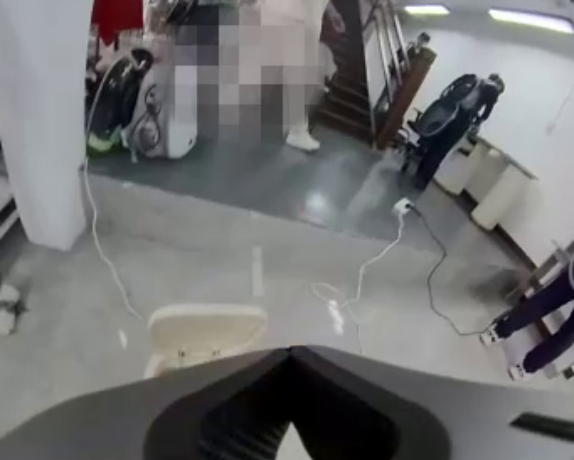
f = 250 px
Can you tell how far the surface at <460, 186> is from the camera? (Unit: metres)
Around 2.63 m.
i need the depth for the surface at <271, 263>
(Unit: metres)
It's about 1.20 m away.
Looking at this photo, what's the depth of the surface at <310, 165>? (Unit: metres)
Roughly 1.59 m.
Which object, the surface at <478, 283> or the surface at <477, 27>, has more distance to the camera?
Probably the surface at <477, 27>.
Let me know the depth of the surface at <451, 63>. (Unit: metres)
About 3.01 m from the camera.
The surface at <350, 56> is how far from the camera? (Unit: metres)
Depth: 3.09 m.
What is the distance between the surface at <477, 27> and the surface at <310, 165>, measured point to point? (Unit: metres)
Just about 3.65 m.
